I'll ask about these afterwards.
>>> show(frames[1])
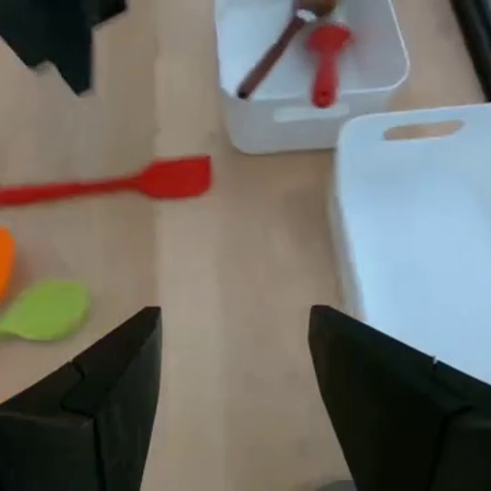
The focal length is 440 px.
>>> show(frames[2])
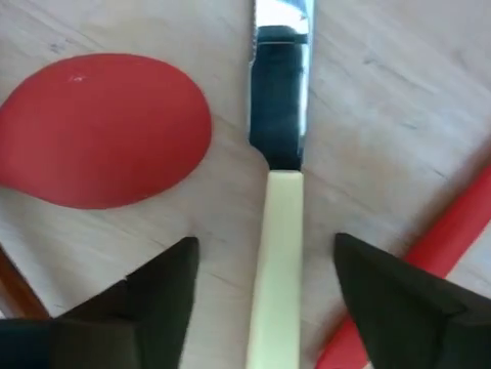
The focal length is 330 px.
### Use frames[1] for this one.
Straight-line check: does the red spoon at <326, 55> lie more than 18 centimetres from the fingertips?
Yes.

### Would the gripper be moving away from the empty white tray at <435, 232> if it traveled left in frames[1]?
Yes.

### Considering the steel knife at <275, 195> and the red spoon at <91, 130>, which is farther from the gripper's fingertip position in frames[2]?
red spoon

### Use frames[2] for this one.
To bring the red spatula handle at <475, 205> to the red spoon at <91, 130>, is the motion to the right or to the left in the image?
left

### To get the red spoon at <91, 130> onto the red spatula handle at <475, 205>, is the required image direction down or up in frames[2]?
down

